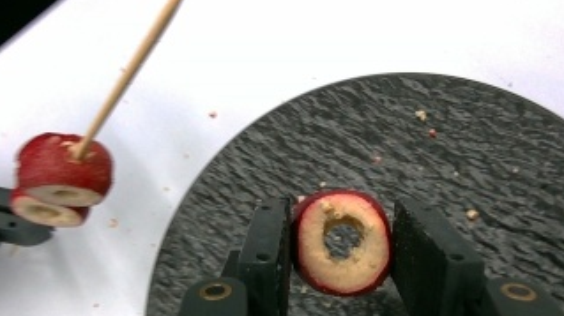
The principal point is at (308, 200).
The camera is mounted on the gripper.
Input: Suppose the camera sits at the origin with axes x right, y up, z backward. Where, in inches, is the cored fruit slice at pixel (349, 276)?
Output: (0.3, -0.6, -3.3)
